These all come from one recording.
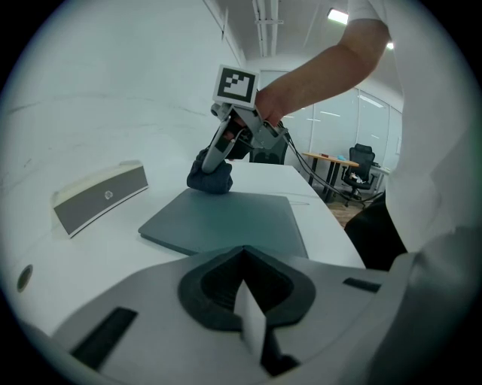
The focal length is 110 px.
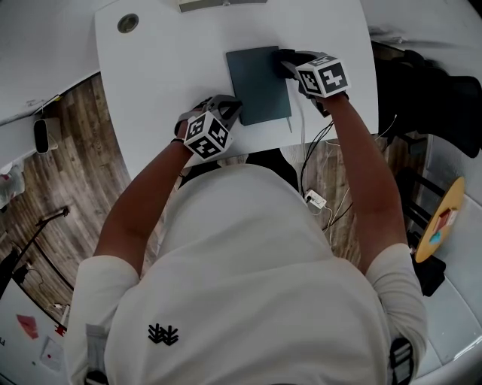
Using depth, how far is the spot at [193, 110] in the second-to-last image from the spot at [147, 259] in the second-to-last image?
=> Roughly 28.6 in.
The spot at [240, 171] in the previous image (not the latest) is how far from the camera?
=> Roughly 15.5 in.
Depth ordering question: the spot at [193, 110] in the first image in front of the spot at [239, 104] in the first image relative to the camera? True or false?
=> False.
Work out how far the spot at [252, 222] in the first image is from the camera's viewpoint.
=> Roughly 5.8 in.
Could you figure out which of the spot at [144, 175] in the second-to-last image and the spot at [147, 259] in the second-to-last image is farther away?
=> The spot at [144, 175] in the second-to-last image.
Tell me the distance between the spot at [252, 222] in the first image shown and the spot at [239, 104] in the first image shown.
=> Roughly 6.7 in.
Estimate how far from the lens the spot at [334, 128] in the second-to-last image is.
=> Roughly 60.4 in.
